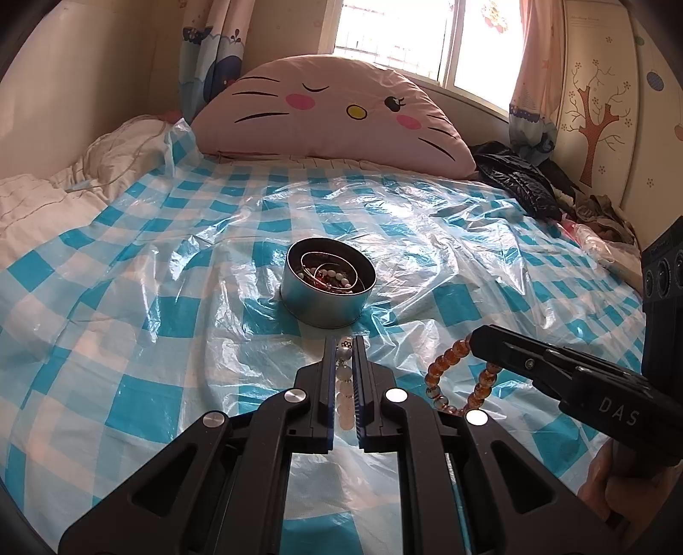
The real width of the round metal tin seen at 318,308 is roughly 3.4 inches.
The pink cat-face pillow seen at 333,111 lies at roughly 30.0 inches from the camera.
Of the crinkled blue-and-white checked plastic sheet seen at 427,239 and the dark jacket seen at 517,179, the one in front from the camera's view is the crinkled blue-and-white checked plastic sheet.
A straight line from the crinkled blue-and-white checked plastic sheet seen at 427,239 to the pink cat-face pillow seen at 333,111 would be 24.2 inches long.
